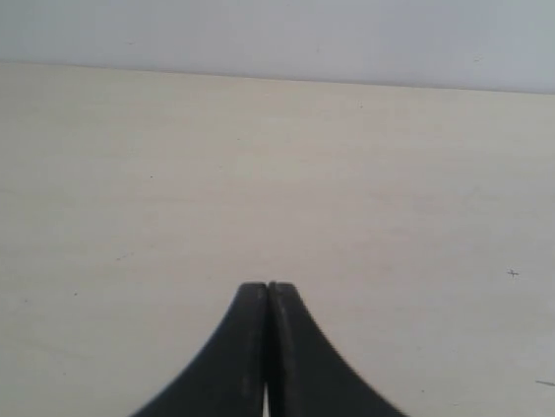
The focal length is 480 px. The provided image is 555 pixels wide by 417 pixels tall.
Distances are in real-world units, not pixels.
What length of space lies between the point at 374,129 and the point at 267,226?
0.240m

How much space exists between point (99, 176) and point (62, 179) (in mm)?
31

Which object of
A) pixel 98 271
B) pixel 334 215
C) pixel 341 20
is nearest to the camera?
pixel 98 271

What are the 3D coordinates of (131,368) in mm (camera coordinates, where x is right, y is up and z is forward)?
(-89, -96, 298)

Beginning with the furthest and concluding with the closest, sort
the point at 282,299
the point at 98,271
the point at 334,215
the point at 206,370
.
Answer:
the point at 334,215 > the point at 98,271 > the point at 282,299 > the point at 206,370

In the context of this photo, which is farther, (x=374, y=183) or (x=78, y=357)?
(x=374, y=183)

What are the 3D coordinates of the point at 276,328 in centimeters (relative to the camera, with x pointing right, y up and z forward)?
(0.0, -2.3, 9.5)

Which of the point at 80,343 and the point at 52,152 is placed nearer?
the point at 80,343

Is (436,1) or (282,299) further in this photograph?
(436,1)

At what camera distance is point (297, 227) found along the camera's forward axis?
1.390 ft

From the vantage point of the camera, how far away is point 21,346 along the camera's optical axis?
0.299 meters

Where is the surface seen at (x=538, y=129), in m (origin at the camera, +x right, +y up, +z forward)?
(0.346, 0.105, 0.651)

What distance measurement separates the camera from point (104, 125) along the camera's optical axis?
0.515m

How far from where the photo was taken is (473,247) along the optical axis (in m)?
0.435

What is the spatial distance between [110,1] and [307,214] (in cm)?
37.1

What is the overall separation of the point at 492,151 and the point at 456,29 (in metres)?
0.211

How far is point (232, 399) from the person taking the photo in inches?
2.77

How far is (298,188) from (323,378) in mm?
396

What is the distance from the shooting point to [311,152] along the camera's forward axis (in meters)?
0.527

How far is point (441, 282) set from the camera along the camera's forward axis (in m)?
0.394

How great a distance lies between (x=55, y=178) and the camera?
431 mm

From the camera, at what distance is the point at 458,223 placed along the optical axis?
46.1 centimetres

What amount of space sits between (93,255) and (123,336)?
0.079 meters
